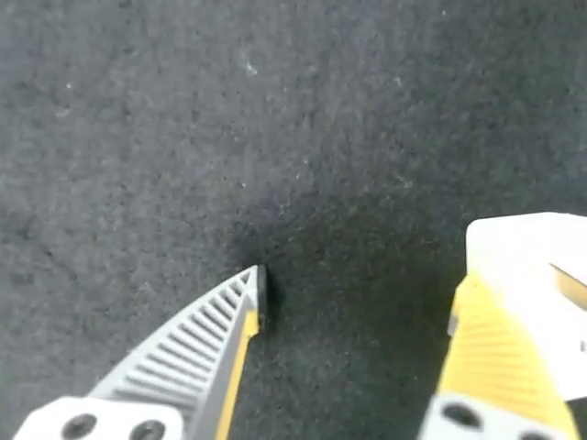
### What's the distance from my viewpoint to the point at x=461, y=117 in inches? Digits only.
4.6

### Can you tell how far the point at x=119, y=296 is from the camera in inches? Digits only.
4.6

### Distance between the point at x=119, y=296 and the point at x=461, y=117 please
In inches, please. Digits only.
4.2

### Could you estimate how much farther the point at x=364, y=338 is from the camera than the point at x=130, y=66 in inches? Digits only.
0.8

### distance from camera to the point at x=59, y=257 in inches? Digits only.
4.4

### Quick one: depth of the point at x=148, y=157 in inches? Digits only.
4.3

